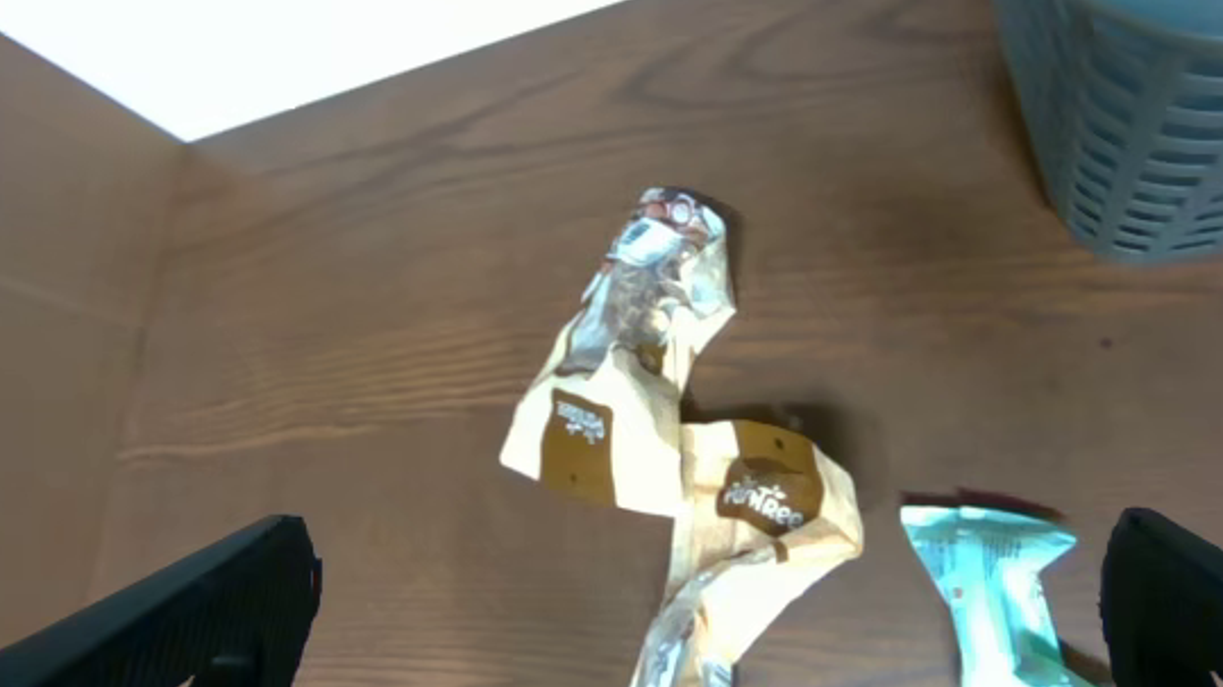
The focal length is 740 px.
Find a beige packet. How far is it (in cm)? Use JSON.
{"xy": [591, 445], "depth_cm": 46.7}
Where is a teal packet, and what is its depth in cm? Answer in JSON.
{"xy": [988, 549], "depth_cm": 37.2}
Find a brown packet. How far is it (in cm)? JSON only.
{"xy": [765, 524], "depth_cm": 40.9}
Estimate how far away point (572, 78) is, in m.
0.635
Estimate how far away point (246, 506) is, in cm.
59.4
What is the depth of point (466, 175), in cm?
63.7
